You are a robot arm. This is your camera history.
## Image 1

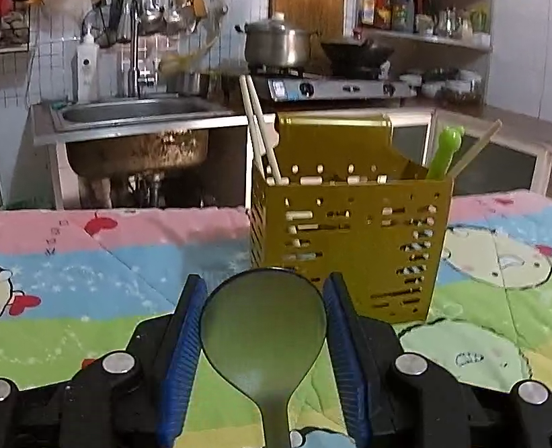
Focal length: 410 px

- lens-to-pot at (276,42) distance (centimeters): 133.3
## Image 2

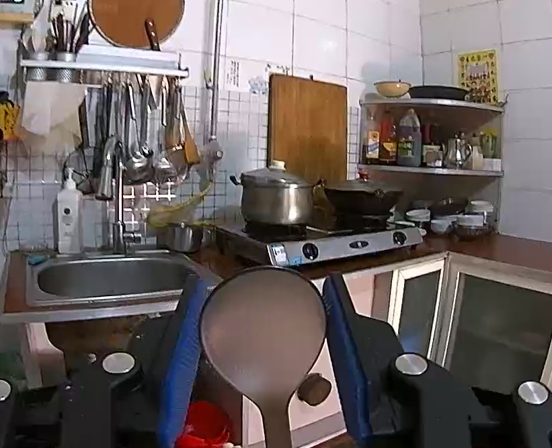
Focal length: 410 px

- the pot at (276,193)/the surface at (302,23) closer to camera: pot at (276,193)
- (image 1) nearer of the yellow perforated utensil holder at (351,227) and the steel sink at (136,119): yellow perforated utensil holder
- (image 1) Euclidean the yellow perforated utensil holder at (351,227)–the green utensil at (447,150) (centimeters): 9.5
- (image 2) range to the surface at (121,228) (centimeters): 133.7
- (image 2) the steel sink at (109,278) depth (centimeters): 107.8
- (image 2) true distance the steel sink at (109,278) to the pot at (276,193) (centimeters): 56.8
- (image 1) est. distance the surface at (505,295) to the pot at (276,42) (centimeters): 120.9
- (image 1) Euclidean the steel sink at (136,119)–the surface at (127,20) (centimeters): 54.5
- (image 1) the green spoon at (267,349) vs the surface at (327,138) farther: surface at (327,138)
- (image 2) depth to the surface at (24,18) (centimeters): 105.3
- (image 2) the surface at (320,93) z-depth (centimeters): 179.6
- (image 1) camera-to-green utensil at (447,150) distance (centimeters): 29.5
